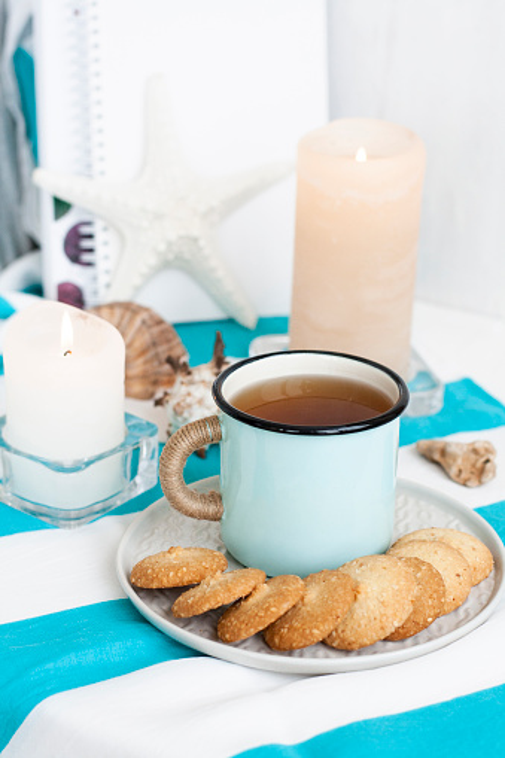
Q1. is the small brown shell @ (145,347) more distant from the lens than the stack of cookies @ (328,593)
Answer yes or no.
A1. yes

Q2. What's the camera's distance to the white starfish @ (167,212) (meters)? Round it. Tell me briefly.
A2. The estimated depth of the white starfish @ (167,212) from the camera is 0.95 meters.

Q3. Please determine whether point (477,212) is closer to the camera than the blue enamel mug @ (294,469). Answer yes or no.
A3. no

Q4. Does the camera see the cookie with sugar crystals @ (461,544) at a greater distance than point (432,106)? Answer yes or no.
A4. no

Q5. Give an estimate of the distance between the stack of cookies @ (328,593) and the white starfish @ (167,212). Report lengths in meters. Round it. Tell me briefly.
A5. distance from the stack of cookies @ (328,593) to the white starfish @ (167,212) is roughly 0.39 meters

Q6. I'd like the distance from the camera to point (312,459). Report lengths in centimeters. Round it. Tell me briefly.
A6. Point (312,459) is at a depth of 64 centimeters.

